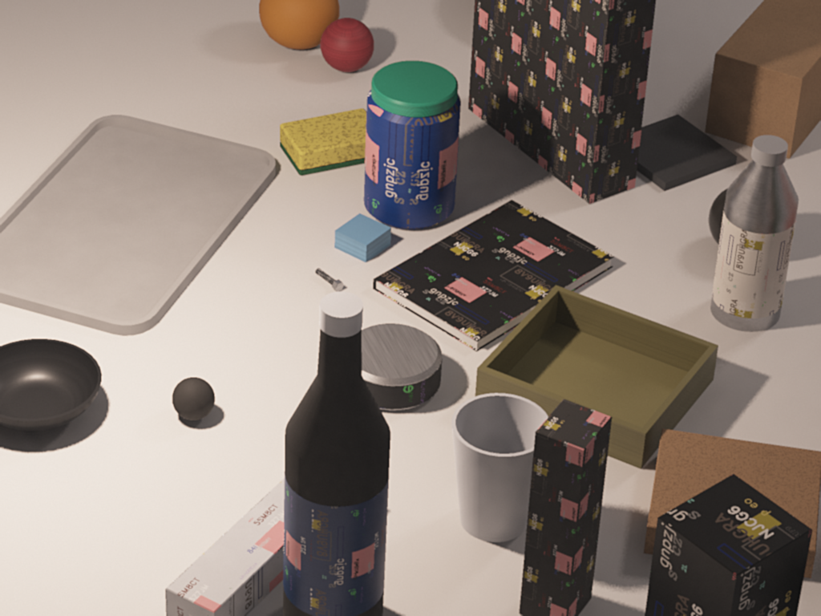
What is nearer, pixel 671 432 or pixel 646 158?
pixel 671 432

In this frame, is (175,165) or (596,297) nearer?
(596,297)

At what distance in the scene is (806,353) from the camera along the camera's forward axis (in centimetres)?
213.0

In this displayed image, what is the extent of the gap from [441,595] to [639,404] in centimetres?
29.4

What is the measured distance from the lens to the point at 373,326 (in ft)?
6.820

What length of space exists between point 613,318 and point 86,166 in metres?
0.552

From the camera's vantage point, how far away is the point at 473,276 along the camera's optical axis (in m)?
2.182

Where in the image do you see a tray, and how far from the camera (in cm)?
(603, 368), 209.6 cm

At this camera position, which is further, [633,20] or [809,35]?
[809,35]

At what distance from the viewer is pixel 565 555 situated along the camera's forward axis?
1791 millimetres

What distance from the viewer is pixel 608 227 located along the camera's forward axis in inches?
89.58

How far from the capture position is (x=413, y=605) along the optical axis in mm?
1853

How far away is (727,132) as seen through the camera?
2.403m

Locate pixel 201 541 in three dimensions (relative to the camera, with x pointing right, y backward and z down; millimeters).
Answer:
(-165, -1902, 184)

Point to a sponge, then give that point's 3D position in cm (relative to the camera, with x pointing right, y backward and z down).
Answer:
(325, 141), at (-8.2, -232.6, -16.1)

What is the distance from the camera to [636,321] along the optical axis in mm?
2097

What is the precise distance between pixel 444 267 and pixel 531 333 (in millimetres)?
130

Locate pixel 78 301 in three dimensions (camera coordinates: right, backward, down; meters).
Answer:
(-0.296, -2.144, -0.006)

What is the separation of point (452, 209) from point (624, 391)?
29.8 cm
